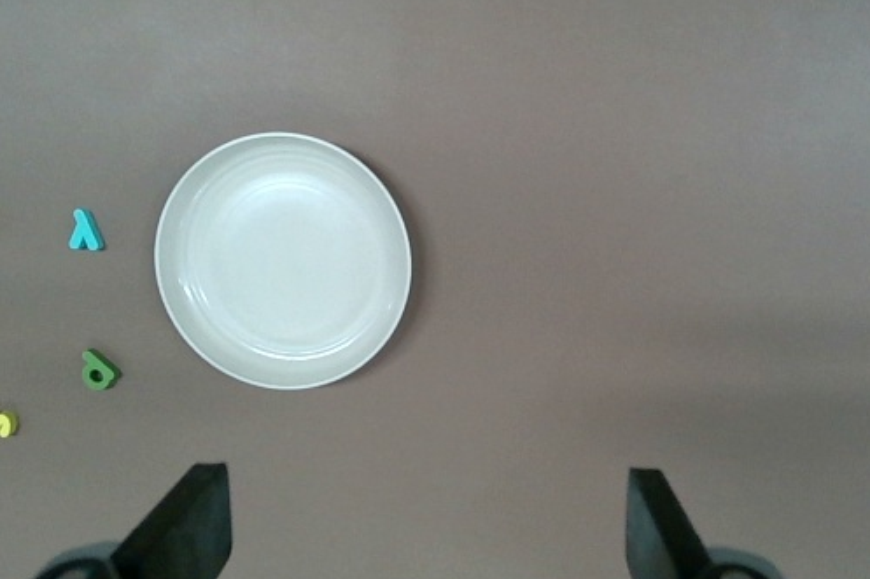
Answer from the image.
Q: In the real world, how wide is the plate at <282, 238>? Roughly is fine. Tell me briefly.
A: The width across the plate at <282, 238> works out to 20 cm.
